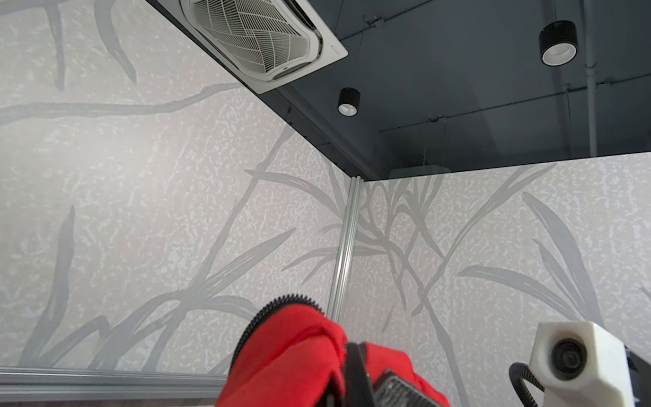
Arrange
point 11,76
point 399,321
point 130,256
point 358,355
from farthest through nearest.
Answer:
point 399,321, point 130,256, point 11,76, point 358,355

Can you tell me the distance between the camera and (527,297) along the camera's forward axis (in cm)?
66.6

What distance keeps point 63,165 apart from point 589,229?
939 millimetres

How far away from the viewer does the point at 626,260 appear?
23.09 inches

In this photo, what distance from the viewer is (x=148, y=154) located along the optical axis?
1.855 ft

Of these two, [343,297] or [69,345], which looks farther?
[343,297]

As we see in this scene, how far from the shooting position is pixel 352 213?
39.45 inches

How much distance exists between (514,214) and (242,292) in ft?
2.094

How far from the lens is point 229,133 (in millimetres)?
691

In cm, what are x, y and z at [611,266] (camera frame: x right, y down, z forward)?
(54.9, 11.2, 59.6)

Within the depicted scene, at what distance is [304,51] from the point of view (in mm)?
2181

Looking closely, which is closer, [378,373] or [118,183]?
[378,373]

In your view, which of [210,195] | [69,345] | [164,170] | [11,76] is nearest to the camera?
[11,76]

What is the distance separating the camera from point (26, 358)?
44.9cm

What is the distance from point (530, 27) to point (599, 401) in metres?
3.162

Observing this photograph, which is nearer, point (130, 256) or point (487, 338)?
point (130, 256)

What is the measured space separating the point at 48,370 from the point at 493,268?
79.3cm

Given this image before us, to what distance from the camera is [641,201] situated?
59.7 cm

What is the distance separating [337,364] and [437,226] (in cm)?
81.3

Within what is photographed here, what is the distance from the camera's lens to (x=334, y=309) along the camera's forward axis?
2.993 feet

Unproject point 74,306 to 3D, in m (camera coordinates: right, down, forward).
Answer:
(-0.361, 0.137, 0.488)

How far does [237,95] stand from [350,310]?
0.606m

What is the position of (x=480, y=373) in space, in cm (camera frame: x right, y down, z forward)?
(32.4, 32.7, 67.5)
